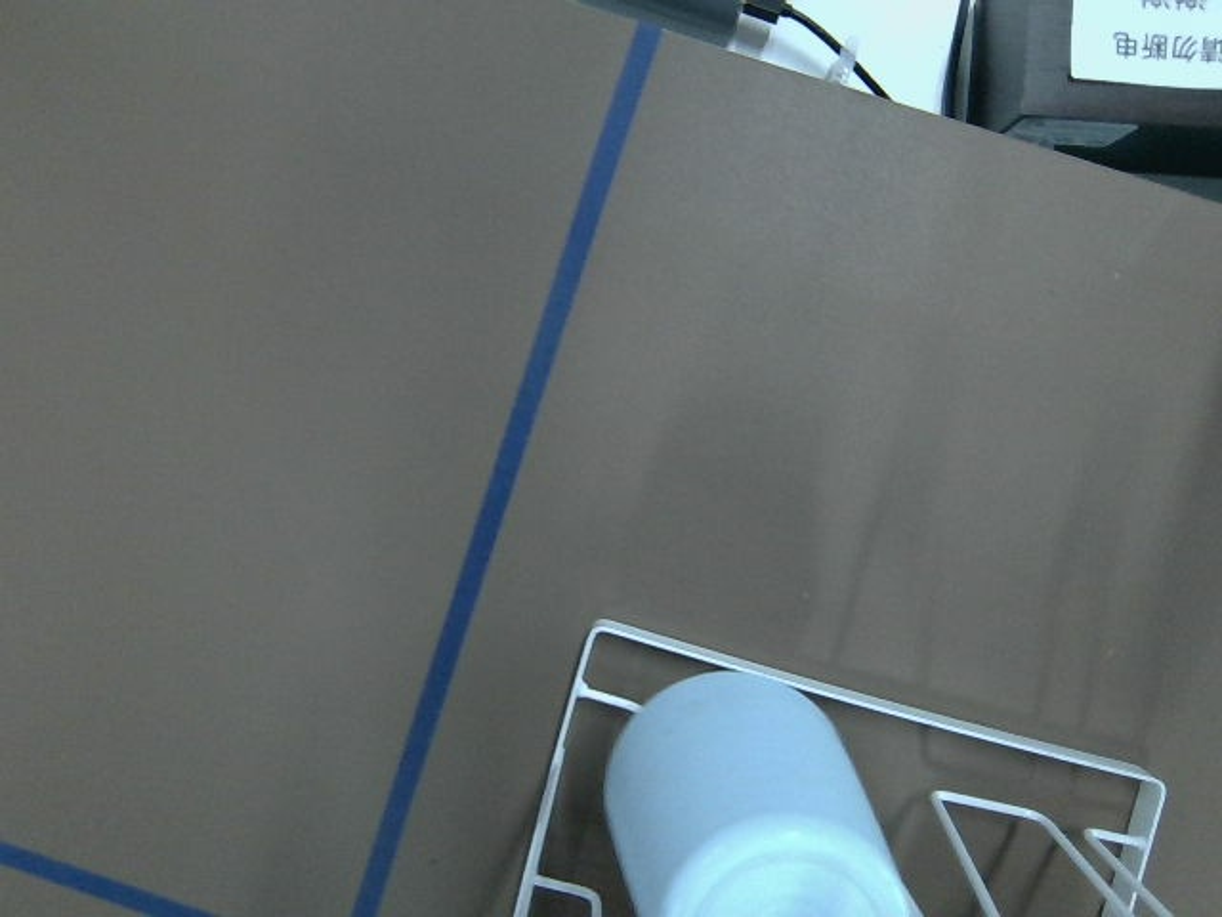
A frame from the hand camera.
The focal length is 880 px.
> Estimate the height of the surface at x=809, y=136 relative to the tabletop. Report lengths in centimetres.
0.0 cm
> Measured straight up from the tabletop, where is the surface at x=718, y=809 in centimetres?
15.1 cm
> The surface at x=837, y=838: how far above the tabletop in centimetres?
15.6 cm
